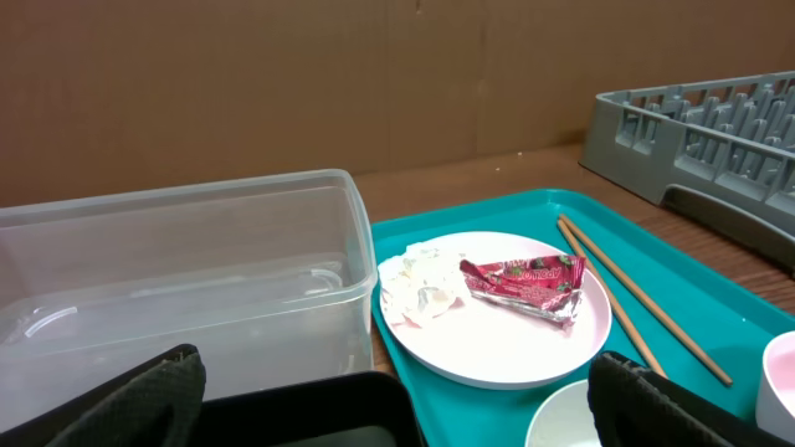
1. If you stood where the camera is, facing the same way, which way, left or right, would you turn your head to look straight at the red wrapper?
Right
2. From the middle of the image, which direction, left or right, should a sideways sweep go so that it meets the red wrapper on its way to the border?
Right
